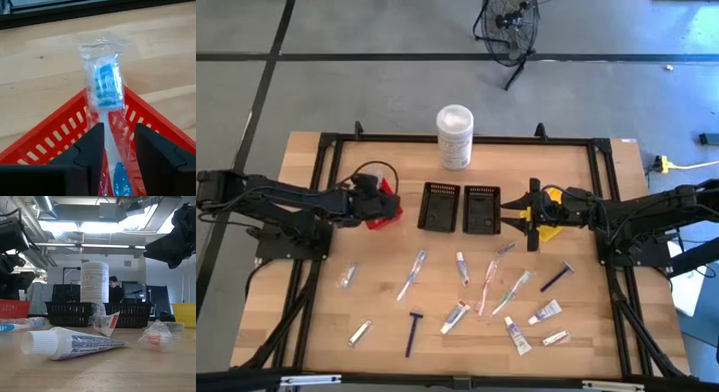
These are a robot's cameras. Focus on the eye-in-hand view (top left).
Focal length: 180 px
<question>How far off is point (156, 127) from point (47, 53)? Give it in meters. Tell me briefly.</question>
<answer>Estimated: 0.167 m.</answer>
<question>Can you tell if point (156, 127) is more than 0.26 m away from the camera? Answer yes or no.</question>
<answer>No</answer>
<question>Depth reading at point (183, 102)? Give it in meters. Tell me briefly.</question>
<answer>0.181 m.</answer>
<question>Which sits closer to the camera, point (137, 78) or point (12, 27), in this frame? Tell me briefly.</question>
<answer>That's point (137, 78).</answer>
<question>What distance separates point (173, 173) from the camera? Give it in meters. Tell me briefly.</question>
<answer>About 0.057 m.</answer>
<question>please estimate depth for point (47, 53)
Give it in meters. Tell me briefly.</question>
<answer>Somewhere near 0.222 m.</answer>
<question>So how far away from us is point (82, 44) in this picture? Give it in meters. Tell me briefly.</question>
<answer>I'd say 0.225 m.</answer>
